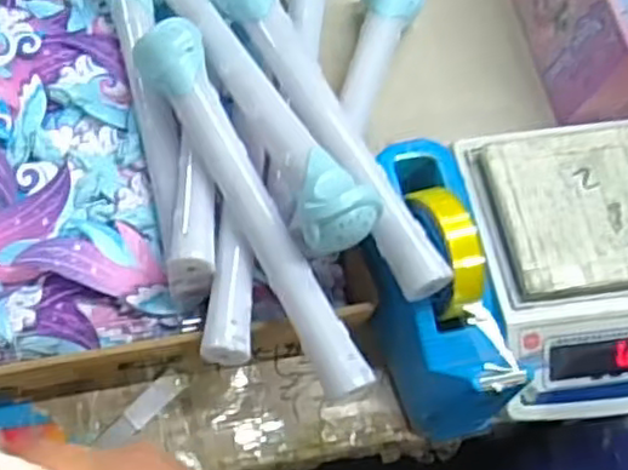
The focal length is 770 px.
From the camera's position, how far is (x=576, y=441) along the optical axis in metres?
0.672

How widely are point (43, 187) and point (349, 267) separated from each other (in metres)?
0.250

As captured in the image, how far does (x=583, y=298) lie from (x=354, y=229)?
7.63 inches

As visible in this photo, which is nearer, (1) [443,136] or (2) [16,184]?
(2) [16,184]

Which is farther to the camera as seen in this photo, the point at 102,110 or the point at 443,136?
the point at 443,136

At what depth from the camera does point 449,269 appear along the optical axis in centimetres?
53.2

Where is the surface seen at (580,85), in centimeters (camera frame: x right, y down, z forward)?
(21.5, -12.3, 70.6)

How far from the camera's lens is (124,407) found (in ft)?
1.864

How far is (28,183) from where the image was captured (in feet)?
1.892

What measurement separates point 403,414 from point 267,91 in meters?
0.264

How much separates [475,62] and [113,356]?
43.3 centimetres

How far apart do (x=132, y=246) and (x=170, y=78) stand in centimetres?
13.2

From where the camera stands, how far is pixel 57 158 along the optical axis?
591mm

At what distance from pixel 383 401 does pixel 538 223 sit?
0.571 ft

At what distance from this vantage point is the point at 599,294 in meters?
0.602

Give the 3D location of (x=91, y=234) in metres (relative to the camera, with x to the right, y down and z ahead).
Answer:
(-0.173, 0.000, 0.578)

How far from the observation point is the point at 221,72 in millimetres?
590

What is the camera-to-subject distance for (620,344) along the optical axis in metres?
0.614

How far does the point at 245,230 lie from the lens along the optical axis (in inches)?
21.59

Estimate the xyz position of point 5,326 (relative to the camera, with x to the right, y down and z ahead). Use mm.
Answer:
(-233, 69, 547)
